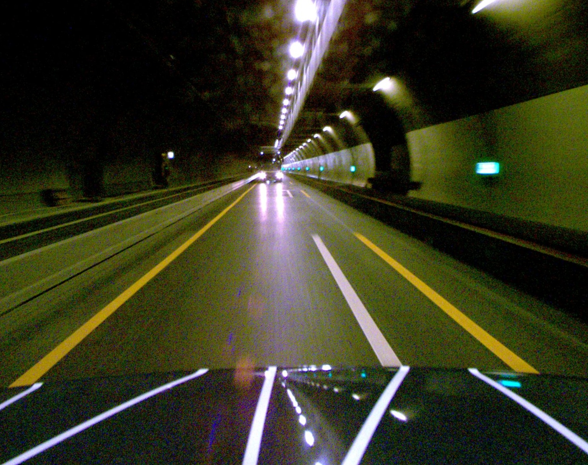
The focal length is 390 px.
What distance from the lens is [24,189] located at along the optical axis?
1540cm

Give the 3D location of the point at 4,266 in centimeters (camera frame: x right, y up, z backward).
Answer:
(-539, -62, -717)

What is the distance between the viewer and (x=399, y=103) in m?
16.6

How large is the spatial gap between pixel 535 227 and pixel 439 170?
6.13 m

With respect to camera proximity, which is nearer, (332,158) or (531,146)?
(531,146)

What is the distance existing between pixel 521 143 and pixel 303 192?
15277 mm

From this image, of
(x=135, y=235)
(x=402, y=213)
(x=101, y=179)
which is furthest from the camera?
(x=101, y=179)

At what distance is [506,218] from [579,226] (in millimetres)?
2481

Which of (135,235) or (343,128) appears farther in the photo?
(343,128)

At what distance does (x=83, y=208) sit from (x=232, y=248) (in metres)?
12.5

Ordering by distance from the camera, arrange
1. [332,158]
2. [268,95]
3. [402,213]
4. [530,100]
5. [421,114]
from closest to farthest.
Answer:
[530,100], [402,213], [421,114], [268,95], [332,158]

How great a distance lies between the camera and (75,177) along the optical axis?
1956cm

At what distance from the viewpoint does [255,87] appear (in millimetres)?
29959

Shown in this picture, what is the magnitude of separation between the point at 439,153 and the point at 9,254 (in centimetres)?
1424

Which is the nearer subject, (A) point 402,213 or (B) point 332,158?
(A) point 402,213

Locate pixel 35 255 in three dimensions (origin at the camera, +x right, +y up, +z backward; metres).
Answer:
(-5.43, -0.47, -8.10)

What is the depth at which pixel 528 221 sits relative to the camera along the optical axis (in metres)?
10.1

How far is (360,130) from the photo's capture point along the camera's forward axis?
2557cm

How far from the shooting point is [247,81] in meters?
27.2

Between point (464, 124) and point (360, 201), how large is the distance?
6392 mm

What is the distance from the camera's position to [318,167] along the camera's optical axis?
56666 mm

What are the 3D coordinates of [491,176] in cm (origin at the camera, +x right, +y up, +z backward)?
(586, 170, -1190)

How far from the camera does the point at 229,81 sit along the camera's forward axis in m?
27.3
